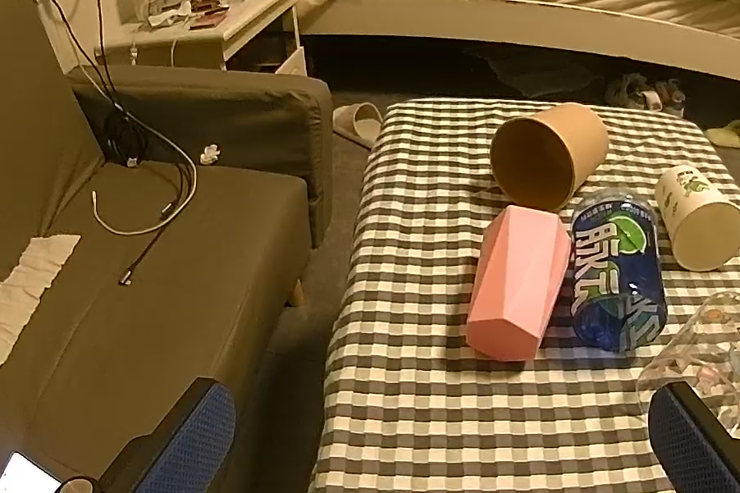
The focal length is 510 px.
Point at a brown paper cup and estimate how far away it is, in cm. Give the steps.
Location: (542, 155)
Edge pixels: (507, 195), (584, 106)
Apparent size = √((584 − 507)² + (195 − 106)²) = 118 px
Real size ≈ 11.0 cm
Depth = focal length × real size / apparent size = 510 × 11.0 / 118 = 47.5 cm
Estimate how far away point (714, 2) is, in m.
1.212
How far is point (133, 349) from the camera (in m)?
0.561
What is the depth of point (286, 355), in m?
0.925
